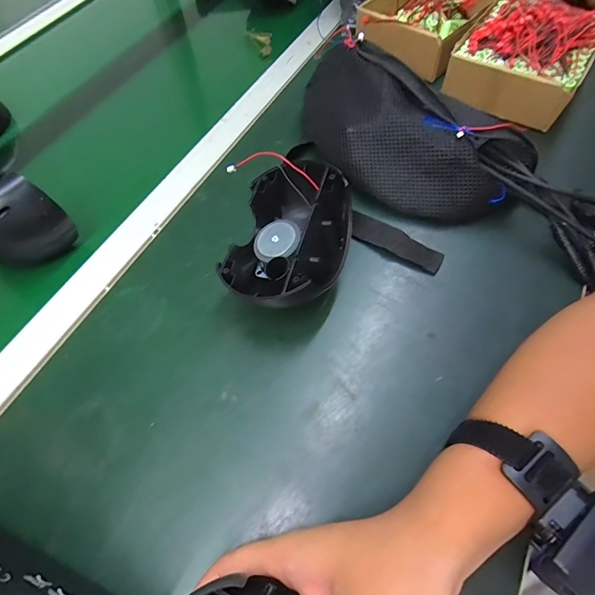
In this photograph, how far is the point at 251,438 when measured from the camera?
0.304 m

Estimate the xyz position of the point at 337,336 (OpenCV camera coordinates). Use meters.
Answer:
(0.036, 0.035, 0.344)

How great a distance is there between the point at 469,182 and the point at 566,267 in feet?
0.391

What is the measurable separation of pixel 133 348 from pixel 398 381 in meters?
0.229

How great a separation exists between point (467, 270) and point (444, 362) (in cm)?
10.0

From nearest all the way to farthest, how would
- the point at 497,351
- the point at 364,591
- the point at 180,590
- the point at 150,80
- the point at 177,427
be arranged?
the point at 364,591 < the point at 180,590 < the point at 177,427 < the point at 497,351 < the point at 150,80

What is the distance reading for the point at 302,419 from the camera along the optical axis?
308 millimetres

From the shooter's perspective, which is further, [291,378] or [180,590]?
[291,378]

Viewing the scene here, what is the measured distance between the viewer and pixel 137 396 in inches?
12.67

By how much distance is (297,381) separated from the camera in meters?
0.323

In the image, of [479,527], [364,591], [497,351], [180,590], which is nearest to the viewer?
[364,591]

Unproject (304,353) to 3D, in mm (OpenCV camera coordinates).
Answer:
(6, 48, 334)

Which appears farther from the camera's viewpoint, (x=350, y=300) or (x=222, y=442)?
(x=350, y=300)

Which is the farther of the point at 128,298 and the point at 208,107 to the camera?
the point at 208,107

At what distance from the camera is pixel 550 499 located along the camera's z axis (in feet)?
0.714

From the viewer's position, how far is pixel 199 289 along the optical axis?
0.370 meters

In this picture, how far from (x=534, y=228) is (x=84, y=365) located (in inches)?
16.96

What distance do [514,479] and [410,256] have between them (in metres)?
0.214

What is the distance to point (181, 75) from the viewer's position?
3.125ft

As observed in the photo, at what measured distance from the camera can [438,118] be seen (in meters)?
0.374

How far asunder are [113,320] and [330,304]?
0.198m

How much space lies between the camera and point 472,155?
36.6 centimetres

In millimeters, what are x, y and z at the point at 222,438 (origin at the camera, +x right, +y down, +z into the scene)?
(-58, 110, 305)
